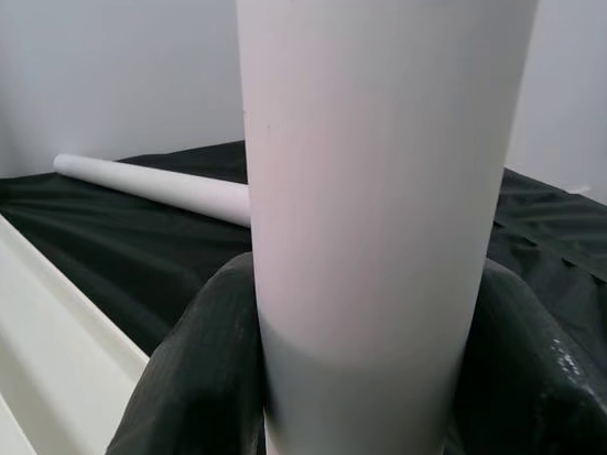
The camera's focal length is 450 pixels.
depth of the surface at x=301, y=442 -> Maybe 7.0 cm.
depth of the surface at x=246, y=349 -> Maybe 6.2 cm.
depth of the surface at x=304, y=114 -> Maybe 5.3 cm.
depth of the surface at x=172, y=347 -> Maybe 6.2 cm.
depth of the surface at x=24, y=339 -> Maybe 21.4 cm.
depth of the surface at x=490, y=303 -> Maybe 6.6 cm.
